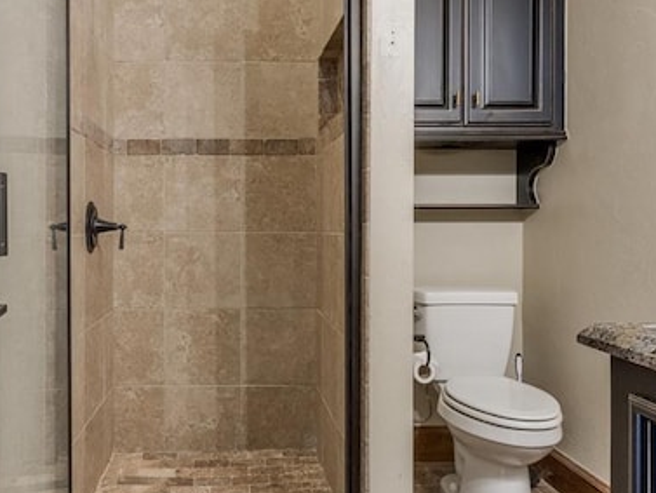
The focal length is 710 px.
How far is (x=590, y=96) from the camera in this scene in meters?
2.55

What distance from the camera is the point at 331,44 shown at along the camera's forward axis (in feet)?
8.22

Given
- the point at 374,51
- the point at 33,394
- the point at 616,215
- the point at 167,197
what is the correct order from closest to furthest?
the point at 33,394 < the point at 374,51 < the point at 616,215 < the point at 167,197

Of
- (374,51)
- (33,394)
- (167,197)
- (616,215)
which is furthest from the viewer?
(167,197)

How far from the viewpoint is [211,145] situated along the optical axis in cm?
284

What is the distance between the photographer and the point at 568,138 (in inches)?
107

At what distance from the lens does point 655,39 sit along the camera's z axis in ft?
7.13

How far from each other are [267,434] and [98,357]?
0.80m

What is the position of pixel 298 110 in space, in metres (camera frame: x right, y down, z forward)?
(-0.12, -0.55, 2.86)

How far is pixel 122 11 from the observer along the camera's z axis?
2773 mm

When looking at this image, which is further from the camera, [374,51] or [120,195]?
[120,195]

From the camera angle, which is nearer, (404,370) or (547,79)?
(404,370)

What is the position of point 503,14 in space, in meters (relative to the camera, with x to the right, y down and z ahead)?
(0.66, -0.87, 2.65)

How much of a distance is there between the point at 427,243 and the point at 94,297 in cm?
136

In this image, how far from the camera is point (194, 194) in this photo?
284 cm

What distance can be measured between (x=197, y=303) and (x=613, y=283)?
1569 millimetres

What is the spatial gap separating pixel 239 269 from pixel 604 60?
1.58 meters

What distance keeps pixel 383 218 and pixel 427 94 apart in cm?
92

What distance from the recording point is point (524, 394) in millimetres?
2418

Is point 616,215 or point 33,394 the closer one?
point 33,394

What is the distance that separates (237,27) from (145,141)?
1.96ft

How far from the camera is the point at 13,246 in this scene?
1.32 m

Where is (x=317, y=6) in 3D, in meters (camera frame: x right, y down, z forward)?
(-0.04, -0.96, 2.80)
